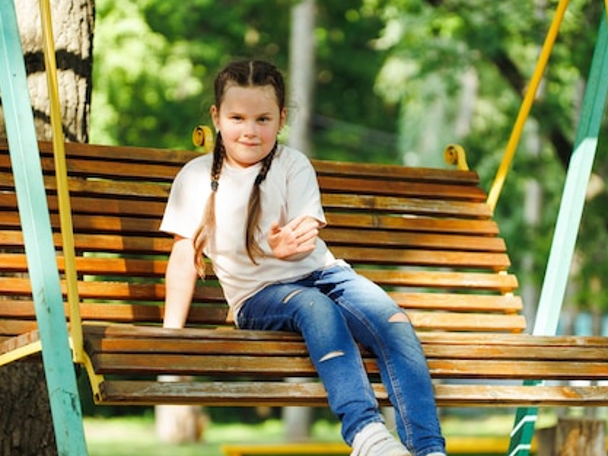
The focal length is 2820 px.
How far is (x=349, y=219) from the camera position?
9.78 m

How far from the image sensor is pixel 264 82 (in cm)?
826

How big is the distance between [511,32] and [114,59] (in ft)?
26.9

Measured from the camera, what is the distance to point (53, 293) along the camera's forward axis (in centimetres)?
686

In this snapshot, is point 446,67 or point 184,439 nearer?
point 446,67

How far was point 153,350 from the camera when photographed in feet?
23.0

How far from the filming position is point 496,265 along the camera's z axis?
982cm

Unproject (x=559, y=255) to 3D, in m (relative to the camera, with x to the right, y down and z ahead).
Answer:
(0.87, 0.09, 9.62)

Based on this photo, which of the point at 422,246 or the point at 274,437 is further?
the point at 274,437

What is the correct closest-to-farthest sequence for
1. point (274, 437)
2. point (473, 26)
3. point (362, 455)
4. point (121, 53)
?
point (362, 455) < point (473, 26) < point (121, 53) < point (274, 437)

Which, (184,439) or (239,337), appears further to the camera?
(184,439)

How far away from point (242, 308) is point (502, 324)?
53.8 inches

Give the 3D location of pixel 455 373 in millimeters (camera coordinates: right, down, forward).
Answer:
(413, 397, 7659)

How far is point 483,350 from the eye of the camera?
793 cm

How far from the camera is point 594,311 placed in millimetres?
56690

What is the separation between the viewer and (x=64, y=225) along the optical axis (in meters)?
7.14

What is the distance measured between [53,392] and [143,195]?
2.59 m

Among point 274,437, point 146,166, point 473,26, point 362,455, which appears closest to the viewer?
point 362,455

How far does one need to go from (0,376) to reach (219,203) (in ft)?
5.53

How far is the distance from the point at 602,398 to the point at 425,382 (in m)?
0.68

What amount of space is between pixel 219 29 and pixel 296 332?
123 ft

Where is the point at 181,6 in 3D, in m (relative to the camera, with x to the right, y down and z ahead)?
(-1.54, -2.78, 35.40)

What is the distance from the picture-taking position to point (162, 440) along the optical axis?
1434 inches
